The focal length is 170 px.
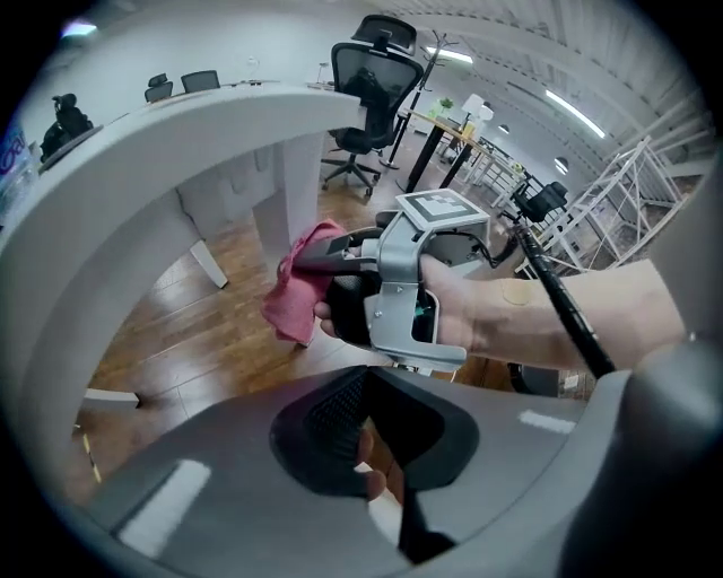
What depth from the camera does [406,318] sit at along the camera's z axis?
10.4cm

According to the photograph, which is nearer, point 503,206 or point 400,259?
point 400,259

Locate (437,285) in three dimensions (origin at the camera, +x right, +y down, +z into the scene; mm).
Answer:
(54, 1, 122)

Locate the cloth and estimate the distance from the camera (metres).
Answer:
(299, 295), 0.159 metres

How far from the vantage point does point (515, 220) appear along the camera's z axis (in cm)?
224.1

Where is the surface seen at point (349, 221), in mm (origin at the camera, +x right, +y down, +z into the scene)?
(-107, -443, 1178)

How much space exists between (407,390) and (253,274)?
36.43 inches

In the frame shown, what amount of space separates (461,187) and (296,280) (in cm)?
327.1

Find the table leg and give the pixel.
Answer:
[299, 182]

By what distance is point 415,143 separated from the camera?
3269 millimetres

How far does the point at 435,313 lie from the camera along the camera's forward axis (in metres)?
0.11

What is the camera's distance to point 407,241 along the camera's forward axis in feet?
0.37

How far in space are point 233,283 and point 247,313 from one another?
0.612ft

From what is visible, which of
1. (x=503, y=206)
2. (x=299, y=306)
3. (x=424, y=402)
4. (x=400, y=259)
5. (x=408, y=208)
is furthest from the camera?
(x=503, y=206)

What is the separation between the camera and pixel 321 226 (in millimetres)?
192

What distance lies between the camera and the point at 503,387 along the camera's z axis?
0.80 meters

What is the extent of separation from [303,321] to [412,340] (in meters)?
0.11

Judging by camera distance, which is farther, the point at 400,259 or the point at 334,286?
the point at 334,286

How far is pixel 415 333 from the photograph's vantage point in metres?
0.11
